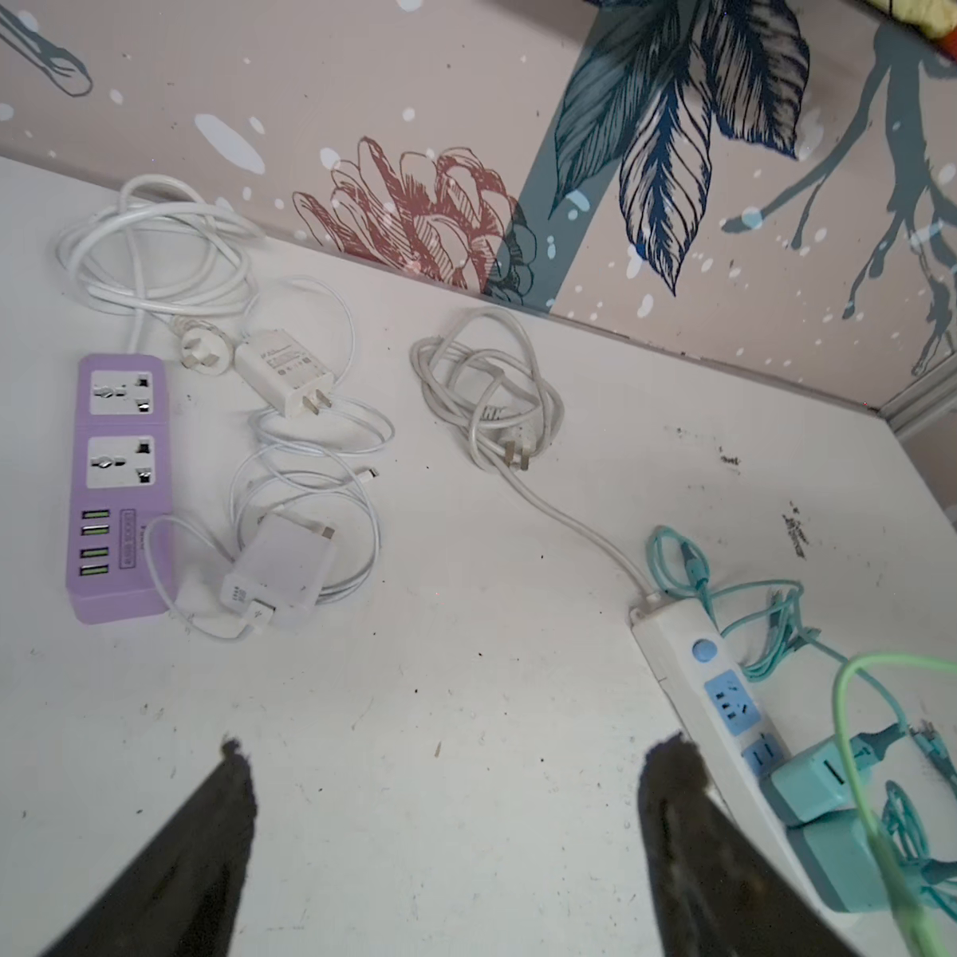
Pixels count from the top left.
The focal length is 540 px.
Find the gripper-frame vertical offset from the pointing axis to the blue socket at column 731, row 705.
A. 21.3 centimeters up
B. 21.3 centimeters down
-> B. 21.3 centimeters down
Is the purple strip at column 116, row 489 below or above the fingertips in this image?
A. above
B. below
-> A. above
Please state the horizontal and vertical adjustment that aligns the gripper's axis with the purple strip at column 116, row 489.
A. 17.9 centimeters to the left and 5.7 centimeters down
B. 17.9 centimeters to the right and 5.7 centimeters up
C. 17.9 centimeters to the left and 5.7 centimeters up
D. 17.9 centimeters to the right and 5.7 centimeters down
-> A. 17.9 centimeters to the left and 5.7 centimeters down
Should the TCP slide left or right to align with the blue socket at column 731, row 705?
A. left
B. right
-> B. right
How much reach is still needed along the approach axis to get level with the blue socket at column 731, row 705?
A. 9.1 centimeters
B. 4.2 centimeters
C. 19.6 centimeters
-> C. 19.6 centimeters
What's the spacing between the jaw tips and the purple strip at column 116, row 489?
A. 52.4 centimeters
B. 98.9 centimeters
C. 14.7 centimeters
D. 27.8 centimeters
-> D. 27.8 centimeters
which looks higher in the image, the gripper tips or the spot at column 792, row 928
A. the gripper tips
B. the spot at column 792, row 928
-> A. the gripper tips
